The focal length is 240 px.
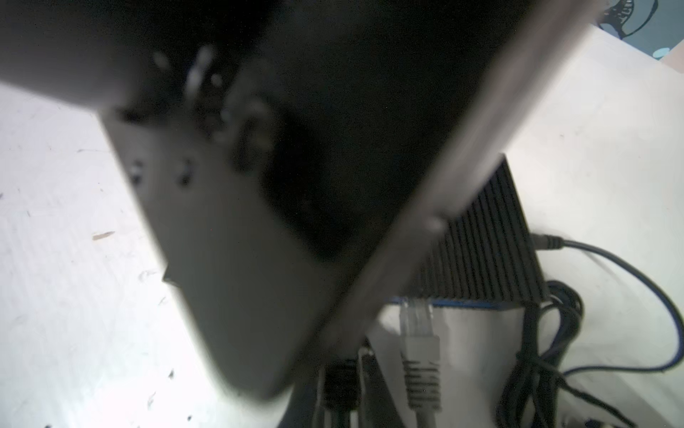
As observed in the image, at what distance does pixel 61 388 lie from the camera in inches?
3.38

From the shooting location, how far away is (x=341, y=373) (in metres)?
0.083

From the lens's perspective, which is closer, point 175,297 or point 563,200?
point 175,297

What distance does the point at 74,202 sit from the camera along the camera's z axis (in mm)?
114

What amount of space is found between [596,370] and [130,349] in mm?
196

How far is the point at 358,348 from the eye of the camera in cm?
8.6

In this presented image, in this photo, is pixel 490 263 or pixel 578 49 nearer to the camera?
pixel 490 263

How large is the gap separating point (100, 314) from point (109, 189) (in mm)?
56

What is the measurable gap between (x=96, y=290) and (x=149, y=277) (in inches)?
0.77

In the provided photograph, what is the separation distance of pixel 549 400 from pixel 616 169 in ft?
0.514

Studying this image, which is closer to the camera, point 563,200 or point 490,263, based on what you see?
point 490,263

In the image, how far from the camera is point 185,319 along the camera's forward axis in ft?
0.324

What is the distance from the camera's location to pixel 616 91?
0.198 m

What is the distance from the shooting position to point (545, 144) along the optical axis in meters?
0.164

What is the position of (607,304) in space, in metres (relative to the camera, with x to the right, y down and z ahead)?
(0.134, 0.044, 0.120)

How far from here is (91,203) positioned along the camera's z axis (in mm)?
114

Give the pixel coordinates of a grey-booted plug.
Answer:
[419, 356]

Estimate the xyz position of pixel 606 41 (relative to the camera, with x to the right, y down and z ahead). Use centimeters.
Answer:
(25.5, -15.1, 23.0)
